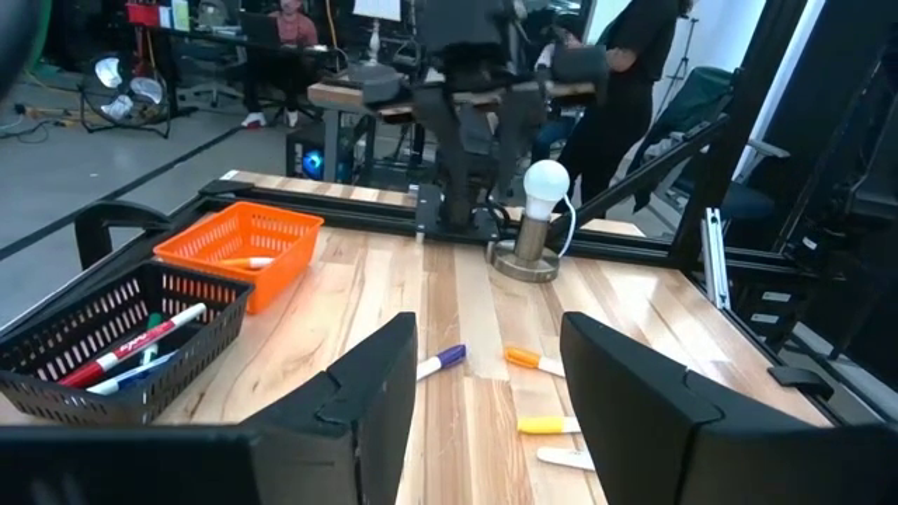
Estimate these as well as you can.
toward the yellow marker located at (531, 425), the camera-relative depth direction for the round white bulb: closer
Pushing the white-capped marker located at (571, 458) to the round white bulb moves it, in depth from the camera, farther
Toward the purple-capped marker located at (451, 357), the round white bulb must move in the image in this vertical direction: down.
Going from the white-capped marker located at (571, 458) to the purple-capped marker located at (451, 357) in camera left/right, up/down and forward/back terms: 9 centimeters left, 6 centimeters up and 8 centimeters forward.
